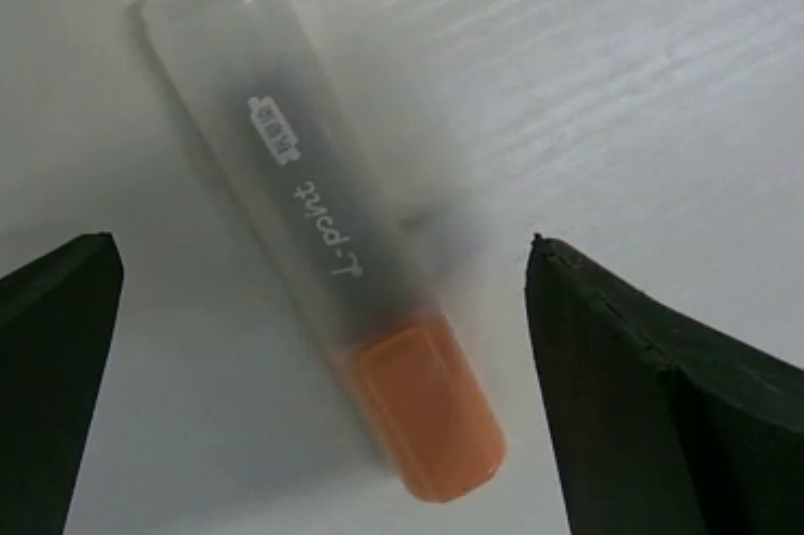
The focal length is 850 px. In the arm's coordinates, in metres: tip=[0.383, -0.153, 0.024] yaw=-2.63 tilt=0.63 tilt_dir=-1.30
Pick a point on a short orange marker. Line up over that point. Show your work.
Short orange marker: pixel (326, 226)
Going straight down, the gripper lands at: (307, 236)
Offset right in the image ≈ 0.004 m
Offset up in the image ≈ 0.003 m
Image right, in the arm's axes = (cos(yaw), sin(yaw)) = (cos(-2.63), sin(-2.63)) = (-0.872, -0.490)
Image up, in the arm's axes = (-sin(yaw), cos(yaw)) = (0.490, -0.872)
Move = offset right × image right + offset up × image up = 0.004 × (-0.872, -0.490) + 0.003 × (0.490, -0.872) = (-0.002, -0.005) m
Target = tip + move = (0.383, -0.153) + (-0.002, -0.005) = (0.381, -0.158) m
Distance to move = √((-0.002)² + (-0.005)²) = 0.005 m
Lined up already (within 0.02 m)? 0.005 < 0.02, so yes
